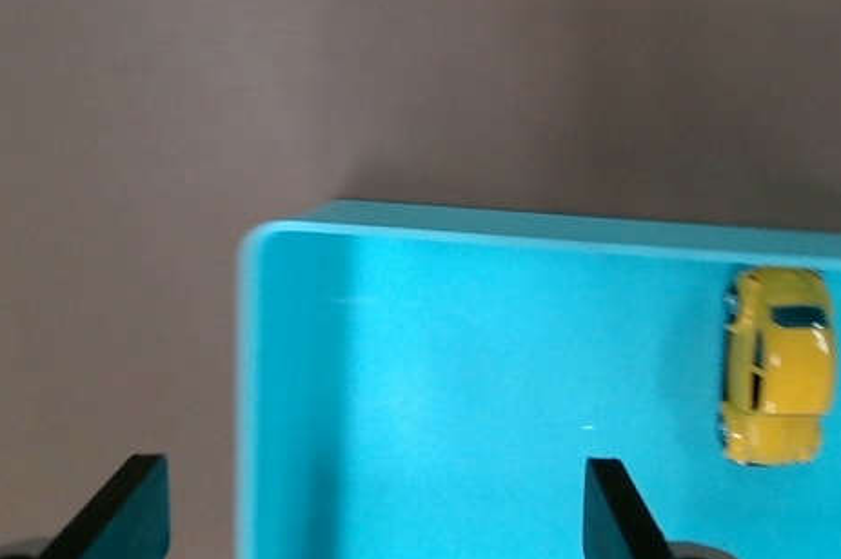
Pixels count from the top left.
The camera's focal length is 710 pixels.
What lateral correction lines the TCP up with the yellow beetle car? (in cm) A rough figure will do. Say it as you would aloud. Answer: Right: seventeen centimetres.
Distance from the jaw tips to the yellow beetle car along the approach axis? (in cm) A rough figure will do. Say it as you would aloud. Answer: Fifteen centimetres.
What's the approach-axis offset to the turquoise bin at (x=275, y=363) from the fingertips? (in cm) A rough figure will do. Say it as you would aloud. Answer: Eleven centimetres.
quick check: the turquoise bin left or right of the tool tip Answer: Left.
